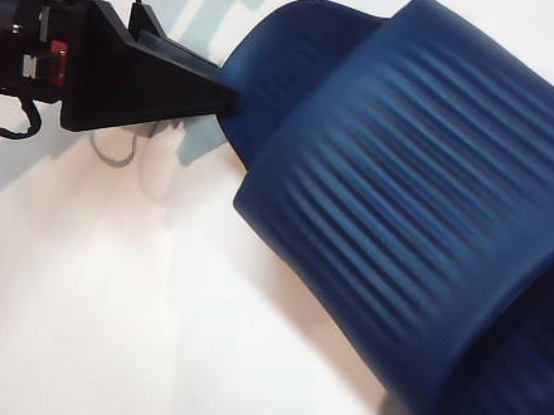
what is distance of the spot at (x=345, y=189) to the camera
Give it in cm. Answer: Depth: 17.6 cm.
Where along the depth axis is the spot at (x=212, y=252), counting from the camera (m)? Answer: Close to 0.305 m.
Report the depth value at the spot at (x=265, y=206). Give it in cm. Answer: About 19.4 cm from the camera.
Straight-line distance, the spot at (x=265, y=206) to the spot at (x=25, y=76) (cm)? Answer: I'd say 14.4 cm.
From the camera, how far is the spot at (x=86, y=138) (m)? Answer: Roughly 0.454 m from the viewpoint.
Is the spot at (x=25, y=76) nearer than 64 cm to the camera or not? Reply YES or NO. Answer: YES
